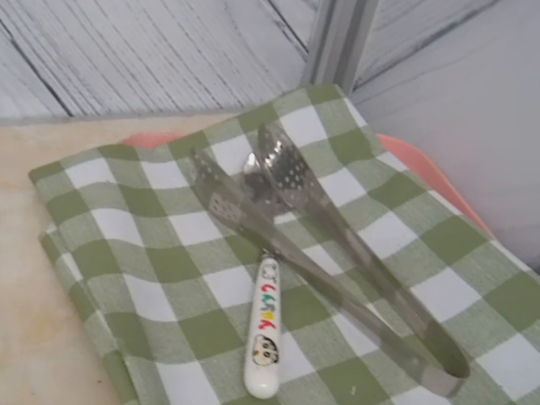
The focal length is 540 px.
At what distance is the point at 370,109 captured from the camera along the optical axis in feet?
1.57

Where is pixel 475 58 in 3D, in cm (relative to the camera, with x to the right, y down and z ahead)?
(12.8, -8.2, 40.7)

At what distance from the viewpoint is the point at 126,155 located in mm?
332

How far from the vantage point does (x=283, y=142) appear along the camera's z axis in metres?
0.36

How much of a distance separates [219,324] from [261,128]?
0.16 m

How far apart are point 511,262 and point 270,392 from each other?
0.15 metres

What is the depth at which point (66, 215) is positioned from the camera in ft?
0.89

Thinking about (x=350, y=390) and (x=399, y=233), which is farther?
(x=399, y=233)

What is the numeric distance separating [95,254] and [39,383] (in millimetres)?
65

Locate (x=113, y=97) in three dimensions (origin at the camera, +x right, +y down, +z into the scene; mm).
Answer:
(-116, -69, 399)

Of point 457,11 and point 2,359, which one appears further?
point 457,11

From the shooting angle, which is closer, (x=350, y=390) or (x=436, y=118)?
(x=350, y=390)

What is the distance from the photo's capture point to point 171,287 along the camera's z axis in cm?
24.8

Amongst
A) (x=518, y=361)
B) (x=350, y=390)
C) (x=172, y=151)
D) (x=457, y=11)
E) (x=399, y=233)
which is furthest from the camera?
(x=457, y=11)

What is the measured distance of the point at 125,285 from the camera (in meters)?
0.24

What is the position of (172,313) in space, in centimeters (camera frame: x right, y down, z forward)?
(-4.4, 4.7, 23.6)

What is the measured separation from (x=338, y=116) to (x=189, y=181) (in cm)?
11.0

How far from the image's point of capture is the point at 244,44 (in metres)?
0.42

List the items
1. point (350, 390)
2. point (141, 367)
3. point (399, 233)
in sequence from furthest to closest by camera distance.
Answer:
point (399, 233)
point (350, 390)
point (141, 367)

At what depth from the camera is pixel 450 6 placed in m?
0.42

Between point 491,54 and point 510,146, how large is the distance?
2.27 inches

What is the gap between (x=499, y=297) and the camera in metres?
0.28

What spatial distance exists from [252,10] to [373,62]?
0.11 m
